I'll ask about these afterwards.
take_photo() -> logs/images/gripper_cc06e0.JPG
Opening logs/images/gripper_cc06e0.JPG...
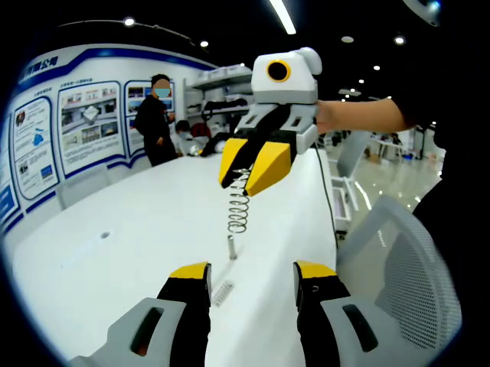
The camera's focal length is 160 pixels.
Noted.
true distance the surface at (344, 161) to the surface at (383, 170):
3.384 meters
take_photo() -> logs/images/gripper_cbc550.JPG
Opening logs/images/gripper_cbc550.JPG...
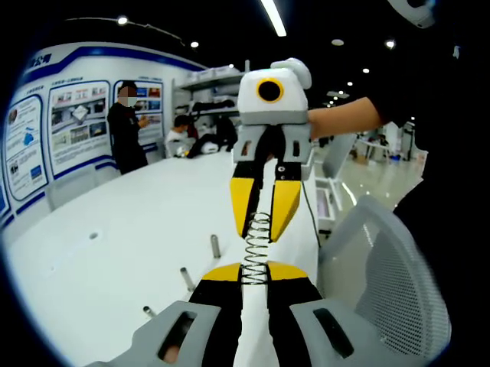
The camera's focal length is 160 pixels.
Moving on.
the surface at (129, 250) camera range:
0.300 meters
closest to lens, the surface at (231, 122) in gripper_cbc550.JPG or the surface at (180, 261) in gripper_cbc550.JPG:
the surface at (180, 261) in gripper_cbc550.JPG
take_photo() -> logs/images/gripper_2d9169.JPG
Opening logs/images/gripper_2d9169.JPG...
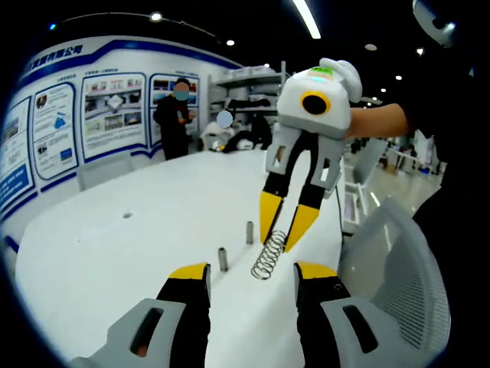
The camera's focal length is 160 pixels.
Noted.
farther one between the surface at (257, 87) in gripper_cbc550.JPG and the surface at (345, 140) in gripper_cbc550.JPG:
the surface at (345, 140) in gripper_cbc550.JPG
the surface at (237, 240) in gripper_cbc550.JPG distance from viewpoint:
0.374 meters
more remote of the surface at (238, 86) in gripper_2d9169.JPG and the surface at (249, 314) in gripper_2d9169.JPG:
the surface at (238, 86) in gripper_2d9169.JPG
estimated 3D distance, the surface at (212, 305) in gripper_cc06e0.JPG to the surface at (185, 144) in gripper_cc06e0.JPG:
1.466 meters
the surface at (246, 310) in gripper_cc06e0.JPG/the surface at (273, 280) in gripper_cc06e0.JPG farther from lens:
the surface at (273, 280) in gripper_cc06e0.JPG
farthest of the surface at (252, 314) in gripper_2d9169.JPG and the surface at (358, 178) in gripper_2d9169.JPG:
the surface at (358, 178) in gripper_2d9169.JPG
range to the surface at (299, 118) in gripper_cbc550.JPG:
0.158 meters
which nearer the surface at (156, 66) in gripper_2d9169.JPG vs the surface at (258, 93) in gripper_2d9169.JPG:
the surface at (156, 66) in gripper_2d9169.JPG
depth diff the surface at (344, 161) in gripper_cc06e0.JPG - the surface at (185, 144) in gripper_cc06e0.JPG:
-0.315 meters
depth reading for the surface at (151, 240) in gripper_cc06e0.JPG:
0.351 meters
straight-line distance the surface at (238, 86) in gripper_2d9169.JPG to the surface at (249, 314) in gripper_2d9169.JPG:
3.466 meters
